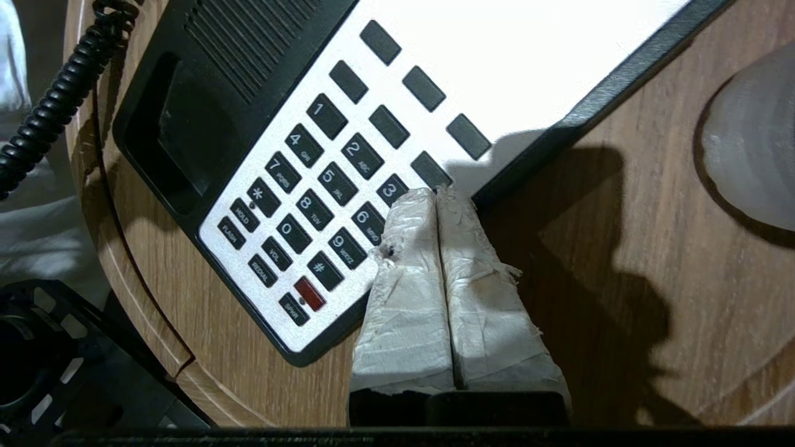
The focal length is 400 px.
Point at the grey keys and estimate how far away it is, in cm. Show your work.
Position in the image: (323, 180)
Opposite edges: (324, 169), (351, 198)
Apparent span = sqrt((351 - 324)**2 + (198 - 169)**2) = 40 px
True span ~ 1.5 cm
Depth = focal length * true span / apparent span = 400 * 1.5 / 40 = 15.0 cm
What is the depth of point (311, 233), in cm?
15.9
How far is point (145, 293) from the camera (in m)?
0.23
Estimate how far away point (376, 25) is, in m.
0.13
